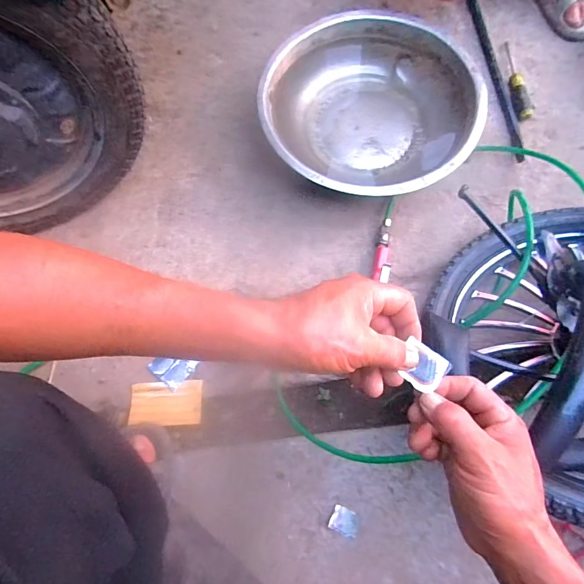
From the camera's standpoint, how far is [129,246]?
2.214 feet

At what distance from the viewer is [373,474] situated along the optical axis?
1.839ft

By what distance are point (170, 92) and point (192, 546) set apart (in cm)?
81.2

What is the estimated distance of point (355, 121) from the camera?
721 millimetres

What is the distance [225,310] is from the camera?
26.3 cm

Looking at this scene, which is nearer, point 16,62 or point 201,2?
point 16,62

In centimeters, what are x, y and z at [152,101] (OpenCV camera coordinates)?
(-28.1, -38.5, 77.7)

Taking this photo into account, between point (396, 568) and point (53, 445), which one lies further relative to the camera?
point (396, 568)

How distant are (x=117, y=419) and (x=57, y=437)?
388mm

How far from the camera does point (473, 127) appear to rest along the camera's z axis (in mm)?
617

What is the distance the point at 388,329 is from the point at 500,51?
797mm

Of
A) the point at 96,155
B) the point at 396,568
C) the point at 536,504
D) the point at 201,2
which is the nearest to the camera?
the point at 536,504

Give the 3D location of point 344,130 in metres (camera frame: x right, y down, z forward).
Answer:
(0.100, -0.305, 0.718)

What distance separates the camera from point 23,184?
593 millimetres

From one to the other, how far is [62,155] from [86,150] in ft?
0.11

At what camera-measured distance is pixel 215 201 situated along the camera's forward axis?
2.306 ft

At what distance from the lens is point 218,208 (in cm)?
69.8

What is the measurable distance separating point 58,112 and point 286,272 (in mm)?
396

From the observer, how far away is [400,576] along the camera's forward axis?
53.1cm

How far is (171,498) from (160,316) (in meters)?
0.41

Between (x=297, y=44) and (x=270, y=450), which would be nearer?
(x=270, y=450)

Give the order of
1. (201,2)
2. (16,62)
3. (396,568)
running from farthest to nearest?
(201,2)
(396,568)
(16,62)

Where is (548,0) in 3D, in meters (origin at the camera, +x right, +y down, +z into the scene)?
(0.549, -0.622, 0.803)
